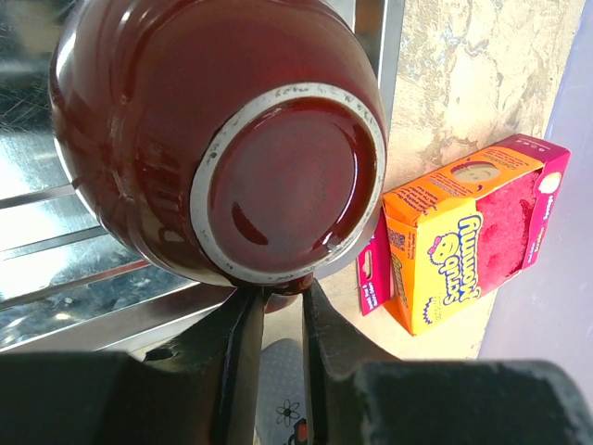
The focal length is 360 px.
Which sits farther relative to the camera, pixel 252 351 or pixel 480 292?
pixel 480 292

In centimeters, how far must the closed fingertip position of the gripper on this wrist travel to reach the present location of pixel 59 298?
10.1

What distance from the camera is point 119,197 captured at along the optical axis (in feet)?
0.292

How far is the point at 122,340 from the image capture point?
0.176 m

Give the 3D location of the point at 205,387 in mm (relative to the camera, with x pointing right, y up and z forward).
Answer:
(-17, -27, 61)

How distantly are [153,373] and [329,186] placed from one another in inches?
2.84

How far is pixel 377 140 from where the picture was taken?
10.3cm

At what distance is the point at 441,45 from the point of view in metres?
0.196

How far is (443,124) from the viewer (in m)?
0.227

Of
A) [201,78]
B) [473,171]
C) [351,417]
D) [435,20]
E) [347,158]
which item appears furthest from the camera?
[473,171]

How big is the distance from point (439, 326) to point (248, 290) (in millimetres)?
306

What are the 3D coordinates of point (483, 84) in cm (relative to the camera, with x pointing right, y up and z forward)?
(11.5, 8.9, 22.7)

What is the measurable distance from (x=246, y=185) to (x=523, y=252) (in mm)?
271

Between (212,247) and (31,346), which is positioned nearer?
(212,247)

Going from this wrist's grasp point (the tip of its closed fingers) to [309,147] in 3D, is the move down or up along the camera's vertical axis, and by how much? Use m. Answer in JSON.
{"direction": "up", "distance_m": 0.044}

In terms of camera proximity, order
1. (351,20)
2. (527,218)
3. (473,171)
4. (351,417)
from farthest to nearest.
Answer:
(527,218), (473,171), (351,20), (351,417)

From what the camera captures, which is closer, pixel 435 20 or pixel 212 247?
pixel 212 247

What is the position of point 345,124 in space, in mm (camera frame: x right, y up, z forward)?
(11, 27, 95)

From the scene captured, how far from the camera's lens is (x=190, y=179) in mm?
82

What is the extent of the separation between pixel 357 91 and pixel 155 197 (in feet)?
0.188

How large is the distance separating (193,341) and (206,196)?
0.110ft

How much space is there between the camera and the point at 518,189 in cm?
23.3

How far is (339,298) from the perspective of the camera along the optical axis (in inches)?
10.32

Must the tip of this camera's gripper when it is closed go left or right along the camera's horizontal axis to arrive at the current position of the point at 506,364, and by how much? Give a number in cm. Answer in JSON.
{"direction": "right", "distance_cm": 2.7}

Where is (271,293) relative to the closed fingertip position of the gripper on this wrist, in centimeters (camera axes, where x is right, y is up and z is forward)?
(-0.3, 0.1, -2.2)

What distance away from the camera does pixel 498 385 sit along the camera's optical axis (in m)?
0.032

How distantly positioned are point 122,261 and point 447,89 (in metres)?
0.201
